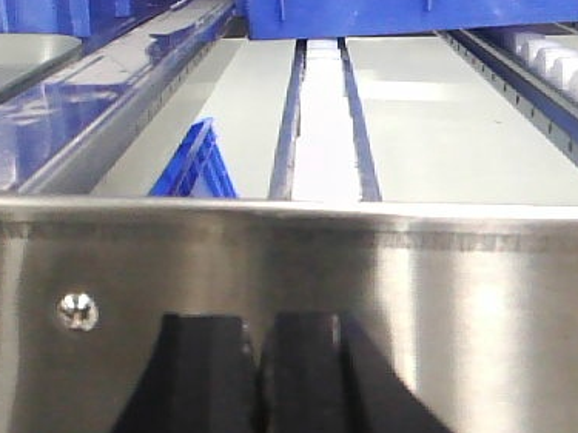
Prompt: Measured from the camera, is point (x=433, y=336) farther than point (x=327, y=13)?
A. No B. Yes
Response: A

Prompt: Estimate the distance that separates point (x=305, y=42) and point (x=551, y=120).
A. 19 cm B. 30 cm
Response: A

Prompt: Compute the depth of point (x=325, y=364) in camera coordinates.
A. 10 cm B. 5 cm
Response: A

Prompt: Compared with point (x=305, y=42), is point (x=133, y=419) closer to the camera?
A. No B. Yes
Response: B

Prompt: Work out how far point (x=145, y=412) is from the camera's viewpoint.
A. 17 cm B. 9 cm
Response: B

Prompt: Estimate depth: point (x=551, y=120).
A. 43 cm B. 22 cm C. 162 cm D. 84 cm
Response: A

